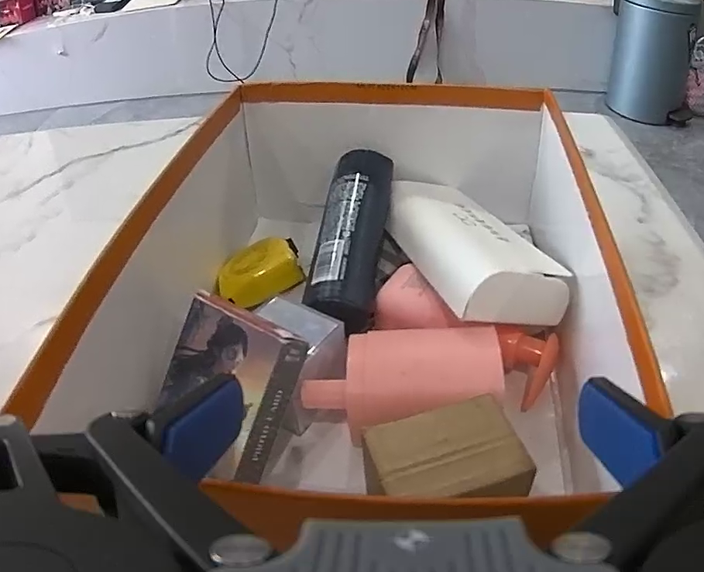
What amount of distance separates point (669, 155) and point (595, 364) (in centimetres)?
138.5

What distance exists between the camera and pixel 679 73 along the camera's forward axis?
54.40 inches

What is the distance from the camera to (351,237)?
324 millimetres

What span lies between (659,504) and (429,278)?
0.235 m

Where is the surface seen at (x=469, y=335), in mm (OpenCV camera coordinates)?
(54, 23, 264)

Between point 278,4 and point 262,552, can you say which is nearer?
point 262,552

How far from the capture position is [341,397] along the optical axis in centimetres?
25.6

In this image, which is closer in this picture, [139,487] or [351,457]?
[139,487]

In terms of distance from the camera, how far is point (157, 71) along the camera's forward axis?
170.3 centimetres

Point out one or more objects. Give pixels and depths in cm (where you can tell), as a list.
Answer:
- black bottle (348, 238): 32.3 cm
- orange box (607, 257): 21.8 cm
- picture-covered box (224, 370)
- white rounded case (475, 257): 27.3 cm
- yellow tape measure (255, 270): 34.7 cm
- tan block (448, 456): 20.9 cm

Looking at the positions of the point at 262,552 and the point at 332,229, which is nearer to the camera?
the point at 262,552

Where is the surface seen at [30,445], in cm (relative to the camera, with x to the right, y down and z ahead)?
(-5.5, 2.7, 8.5)

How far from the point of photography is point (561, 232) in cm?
30.5

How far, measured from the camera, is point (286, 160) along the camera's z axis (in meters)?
0.401

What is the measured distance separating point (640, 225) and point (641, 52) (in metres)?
1.268

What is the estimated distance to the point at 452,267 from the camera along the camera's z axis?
0.927 ft

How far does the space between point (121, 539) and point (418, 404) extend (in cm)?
19.4

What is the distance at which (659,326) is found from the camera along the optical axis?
1.094ft
